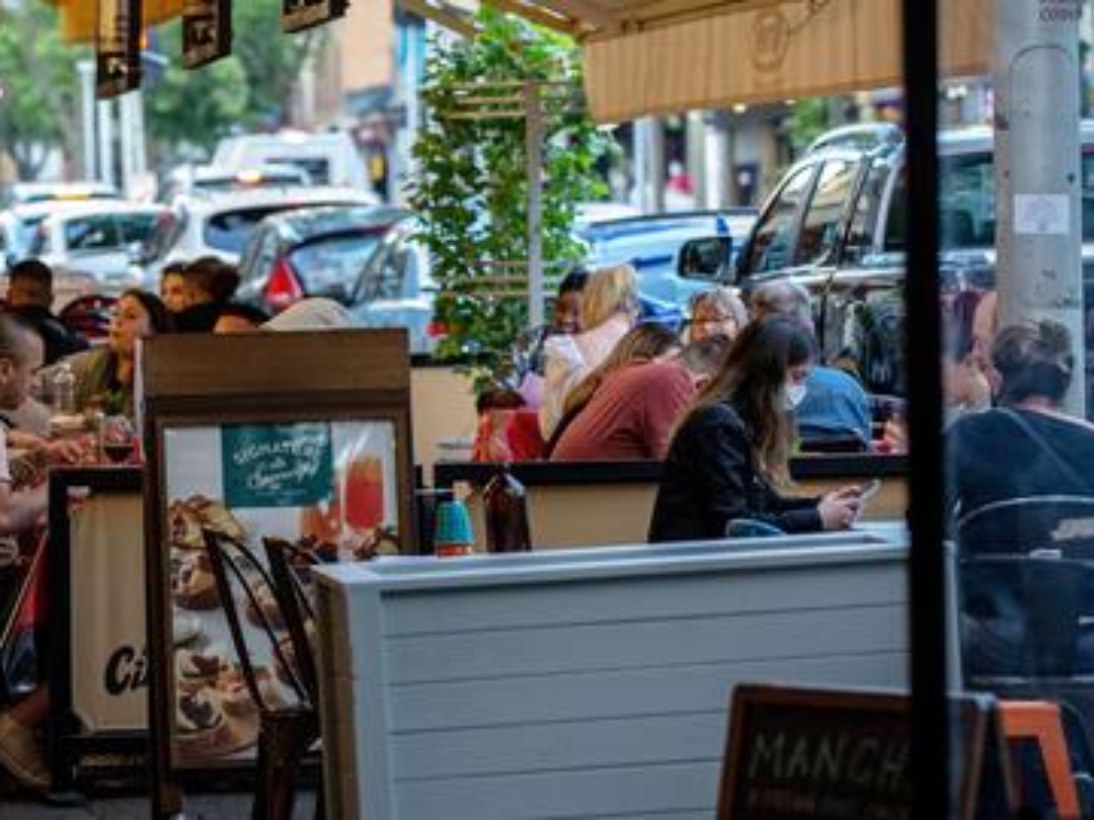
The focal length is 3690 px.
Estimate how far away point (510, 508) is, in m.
8.930
